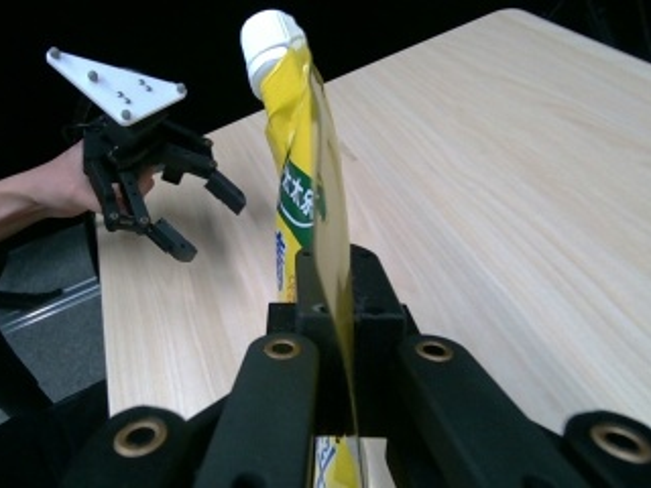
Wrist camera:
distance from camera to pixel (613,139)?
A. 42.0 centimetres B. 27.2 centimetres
A.
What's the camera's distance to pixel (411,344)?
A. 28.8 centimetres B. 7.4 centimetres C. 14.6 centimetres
B.
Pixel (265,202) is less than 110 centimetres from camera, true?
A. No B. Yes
B.
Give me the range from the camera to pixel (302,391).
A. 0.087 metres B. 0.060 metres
B.
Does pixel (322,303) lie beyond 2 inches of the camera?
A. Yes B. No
A.
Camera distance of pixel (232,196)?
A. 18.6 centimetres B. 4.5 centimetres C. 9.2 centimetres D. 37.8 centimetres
D.
